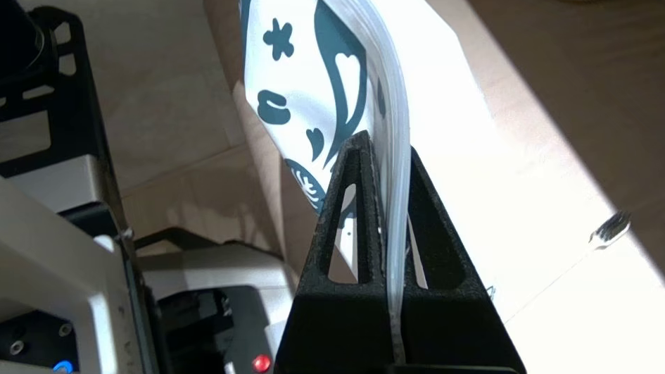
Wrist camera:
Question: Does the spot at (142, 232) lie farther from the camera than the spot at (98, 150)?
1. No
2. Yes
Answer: 2. Yes

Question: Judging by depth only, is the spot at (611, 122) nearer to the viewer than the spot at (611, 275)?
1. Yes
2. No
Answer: 2. No

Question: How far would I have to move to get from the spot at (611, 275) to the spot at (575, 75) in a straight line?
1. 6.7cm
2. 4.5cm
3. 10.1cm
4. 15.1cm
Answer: 4. 15.1cm

